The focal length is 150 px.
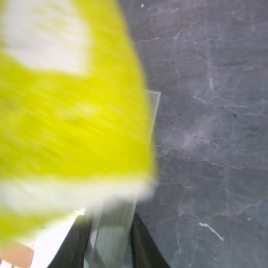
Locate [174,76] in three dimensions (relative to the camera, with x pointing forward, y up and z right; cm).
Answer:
(10.3, 3.5, 2.5)

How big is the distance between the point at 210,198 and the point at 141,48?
0.328ft

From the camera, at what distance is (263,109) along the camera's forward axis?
101 mm

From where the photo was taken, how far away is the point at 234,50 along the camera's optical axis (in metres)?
0.103

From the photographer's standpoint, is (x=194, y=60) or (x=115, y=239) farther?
(x=194, y=60)

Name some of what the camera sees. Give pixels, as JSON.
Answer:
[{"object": "blurred cloth", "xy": [47, 120]}]

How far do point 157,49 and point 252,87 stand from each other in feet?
0.198

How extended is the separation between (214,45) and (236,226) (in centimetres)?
10.2

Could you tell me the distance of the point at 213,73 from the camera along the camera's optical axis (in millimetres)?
103

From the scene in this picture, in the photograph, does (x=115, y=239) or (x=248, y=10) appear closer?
(x=115, y=239)

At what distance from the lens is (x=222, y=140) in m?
0.101

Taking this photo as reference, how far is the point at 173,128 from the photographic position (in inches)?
4.01

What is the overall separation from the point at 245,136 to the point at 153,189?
0.202 ft

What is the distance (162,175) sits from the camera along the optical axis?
10.1 centimetres

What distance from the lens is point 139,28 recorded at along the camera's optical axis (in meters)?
0.105

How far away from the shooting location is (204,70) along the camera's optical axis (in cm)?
10.3

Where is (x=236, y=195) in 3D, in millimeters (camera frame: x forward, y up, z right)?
(99, -34, 58)
